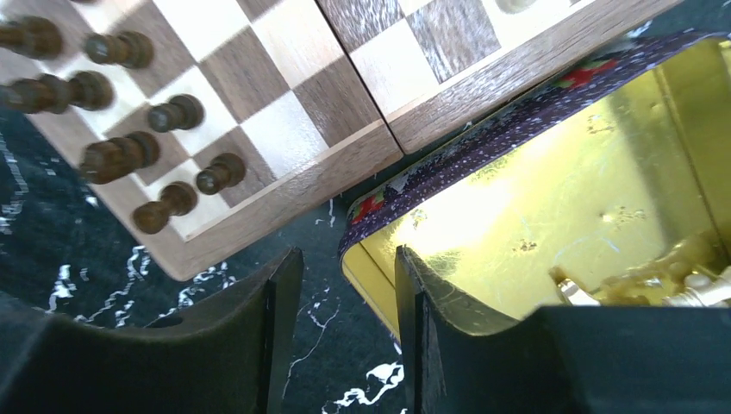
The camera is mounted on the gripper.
the board at (250, 53) lateral offset from jaws (m; use signs: + is left) = 0.041
the board at (250, 53) axial distance ahead of gripper (m) = 0.073
